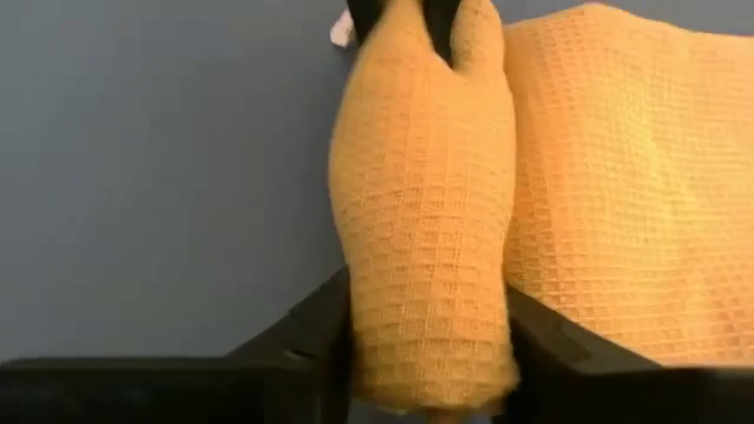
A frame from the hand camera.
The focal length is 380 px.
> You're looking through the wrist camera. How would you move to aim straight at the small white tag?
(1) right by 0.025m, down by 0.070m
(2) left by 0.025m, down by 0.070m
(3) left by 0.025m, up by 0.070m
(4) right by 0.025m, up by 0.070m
(3) left by 0.025m, up by 0.070m
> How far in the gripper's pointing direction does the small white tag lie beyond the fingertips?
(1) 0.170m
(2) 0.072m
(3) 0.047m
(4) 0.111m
(2) 0.072m
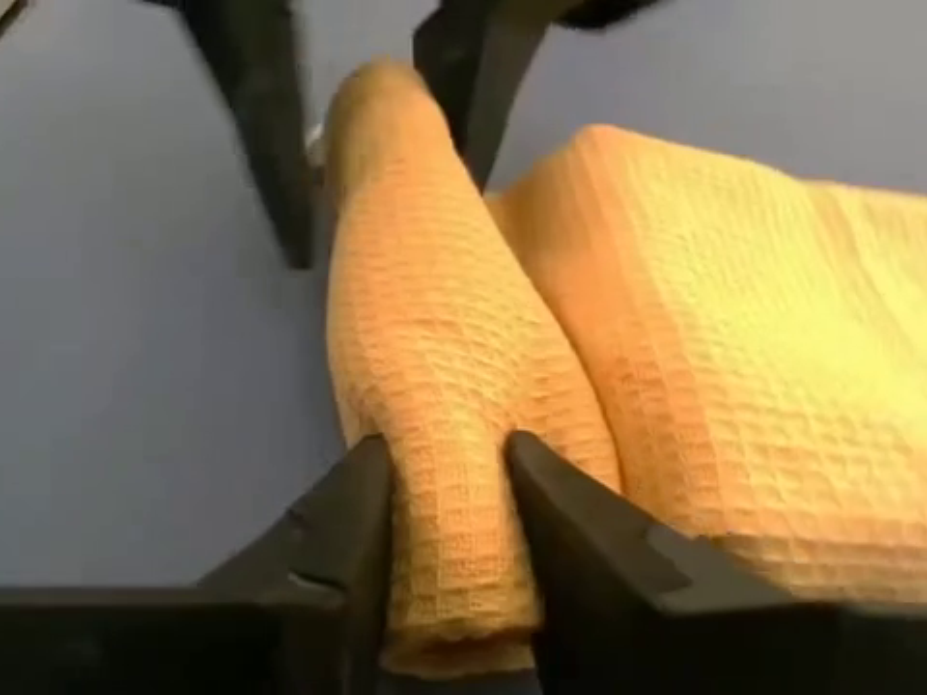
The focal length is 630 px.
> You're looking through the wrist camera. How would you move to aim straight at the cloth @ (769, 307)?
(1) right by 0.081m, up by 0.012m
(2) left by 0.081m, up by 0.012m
(1) right by 0.081m, up by 0.012m
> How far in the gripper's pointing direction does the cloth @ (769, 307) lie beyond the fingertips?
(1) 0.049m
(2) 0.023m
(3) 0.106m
(1) 0.049m
